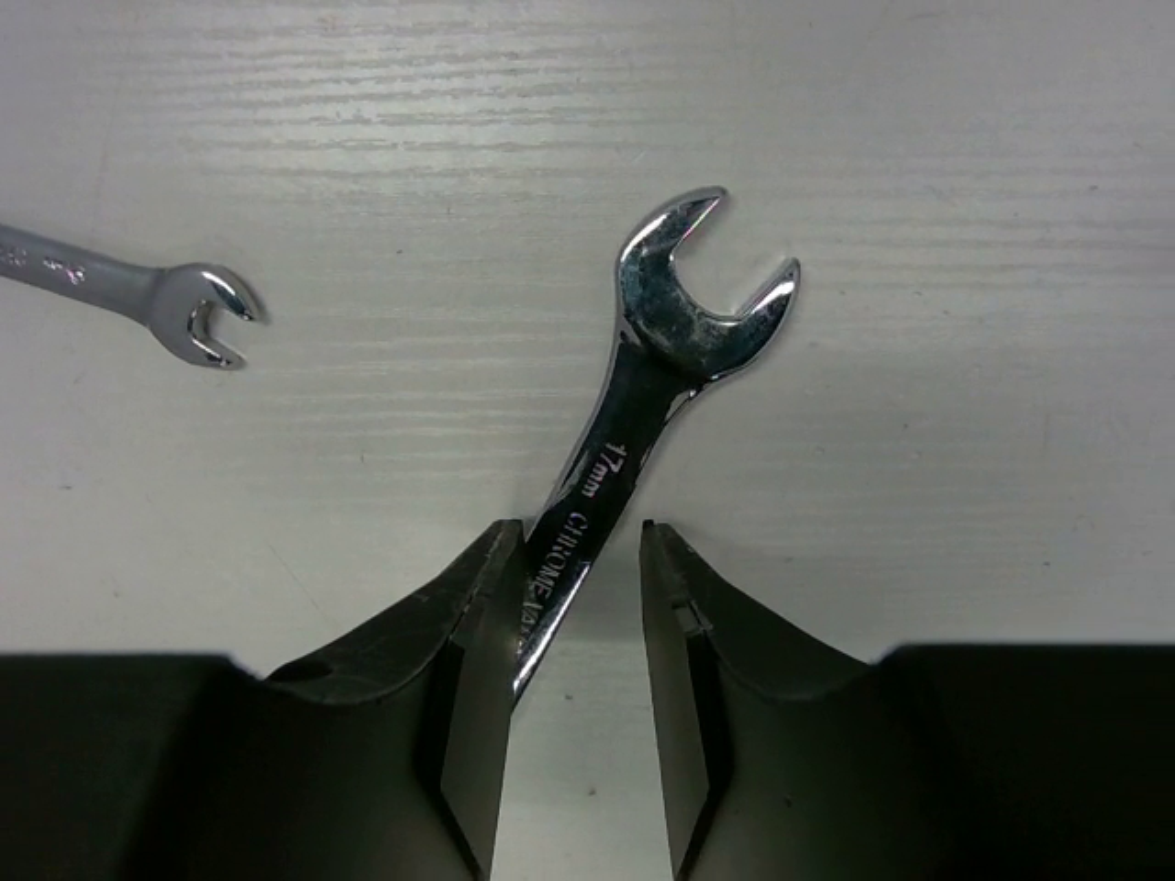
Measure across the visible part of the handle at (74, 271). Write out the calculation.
Real span ≈ 1.0 cm
Endpoints: (67, 296), (81, 249)
Span in the image = sqrt((81 - 67)^2 + (296 - 249)^2) = 49 px
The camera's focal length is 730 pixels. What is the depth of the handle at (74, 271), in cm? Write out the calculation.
Distance = focal length * real span / span in the image = 730 * 1.0 / 49 = 14.9 cm
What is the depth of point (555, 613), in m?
0.15
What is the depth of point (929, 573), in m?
0.15
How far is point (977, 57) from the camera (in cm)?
12.8
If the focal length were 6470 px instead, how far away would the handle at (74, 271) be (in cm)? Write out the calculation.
Distance = focal length * real span / span in the image = 6470 * 1.0 / 49 = 132.0 cm
